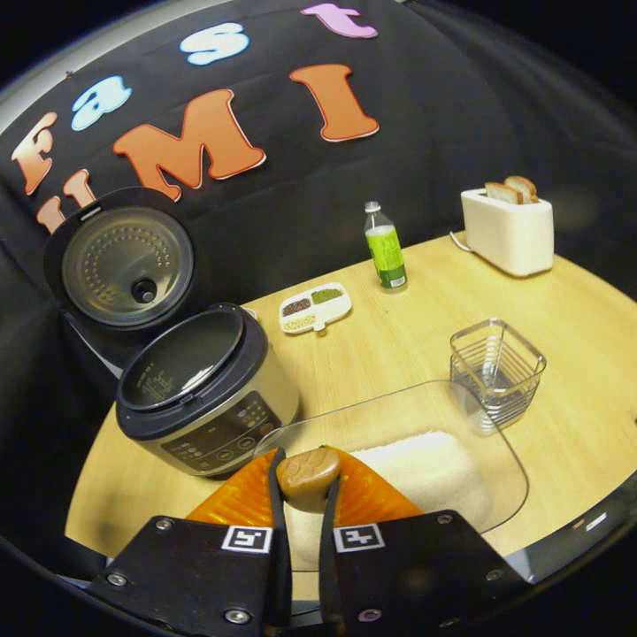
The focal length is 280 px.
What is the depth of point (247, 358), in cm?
29.1
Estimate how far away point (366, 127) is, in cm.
56.7
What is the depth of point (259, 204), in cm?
68.5
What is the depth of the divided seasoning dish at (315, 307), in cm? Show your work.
Real size ≈ 16.5 cm
Edges: (279, 324), (348, 296)
Size in the image = √((348 − 279)² + (324 − 296)²) = 74 px
Depth = focal length × real size ÷ size in the image = 280 × 16.5 ÷ 74 = 62.4 cm
